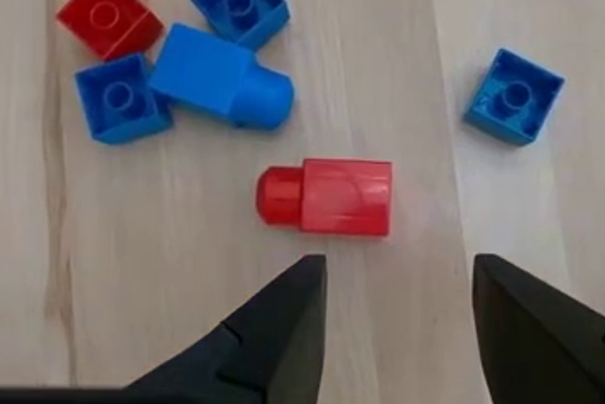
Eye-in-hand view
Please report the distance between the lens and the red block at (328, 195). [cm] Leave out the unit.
23.0
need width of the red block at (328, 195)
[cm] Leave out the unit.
3.0
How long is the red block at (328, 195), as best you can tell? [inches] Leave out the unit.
2.2
